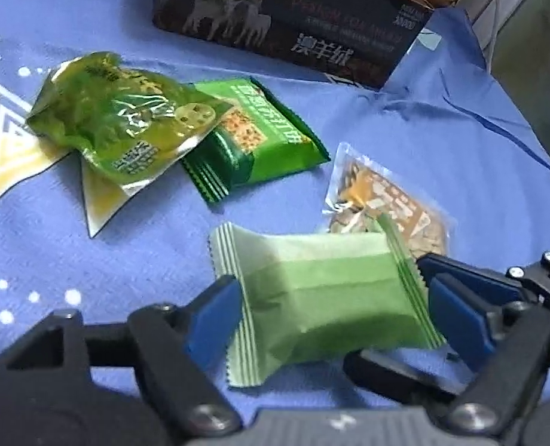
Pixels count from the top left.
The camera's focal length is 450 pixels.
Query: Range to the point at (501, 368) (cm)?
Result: approximately 6.9 centimetres
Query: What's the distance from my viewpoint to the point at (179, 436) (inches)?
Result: approximately 2.6 inches
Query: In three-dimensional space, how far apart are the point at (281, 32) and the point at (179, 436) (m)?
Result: approximately 0.290 metres
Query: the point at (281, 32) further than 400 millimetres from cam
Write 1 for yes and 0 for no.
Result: 0
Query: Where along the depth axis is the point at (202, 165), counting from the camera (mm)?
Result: approximately 197 millimetres
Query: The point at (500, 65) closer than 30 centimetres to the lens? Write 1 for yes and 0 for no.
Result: 0
